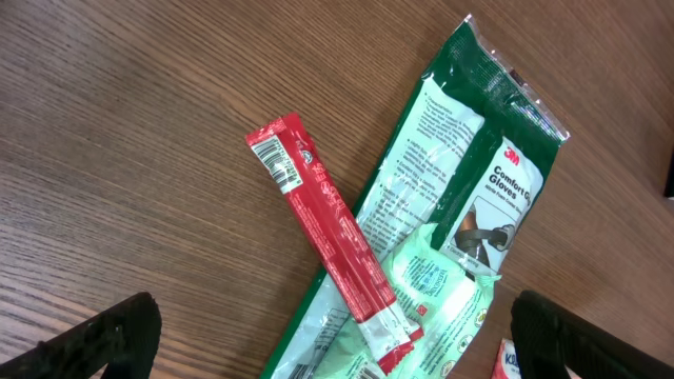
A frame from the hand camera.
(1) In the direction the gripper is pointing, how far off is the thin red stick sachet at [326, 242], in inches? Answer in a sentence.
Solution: In the gripper's forward direction, the gap from the tips to the thin red stick sachet at [326, 242] measures 3.4 in.
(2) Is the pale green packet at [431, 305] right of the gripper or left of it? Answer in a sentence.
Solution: Compared with the jaws, the pale green packet at [431, 305] is off to the right.
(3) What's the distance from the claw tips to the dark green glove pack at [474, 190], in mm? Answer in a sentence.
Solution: The separation between the fingertips and the dark green glove pack at [474, 190] measures 171 mm.
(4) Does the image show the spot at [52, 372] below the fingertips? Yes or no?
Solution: Yes.
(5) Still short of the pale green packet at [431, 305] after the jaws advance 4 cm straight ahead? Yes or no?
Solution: Yes.
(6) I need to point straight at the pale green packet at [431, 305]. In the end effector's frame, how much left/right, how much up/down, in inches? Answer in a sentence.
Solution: The in-plane displacement from the gripper axis to the pale green packet at [431, 305] amounts to 2.2 in to the right and 3.1 in down.
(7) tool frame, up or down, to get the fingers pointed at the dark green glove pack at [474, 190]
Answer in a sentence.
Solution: In gripper coordinates, the vertical direction toward the dark green glove pack at [474, 190] is down.
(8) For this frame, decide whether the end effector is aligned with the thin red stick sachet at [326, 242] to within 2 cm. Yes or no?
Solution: No.
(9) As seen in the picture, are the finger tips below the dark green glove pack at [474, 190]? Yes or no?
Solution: Yes.
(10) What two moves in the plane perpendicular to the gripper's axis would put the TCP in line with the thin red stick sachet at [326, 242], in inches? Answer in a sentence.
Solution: Aligning the claw with the thin red stick sachet at [326, 242] in the tool frame takes 0.2 in to the left and 1.5 in down.
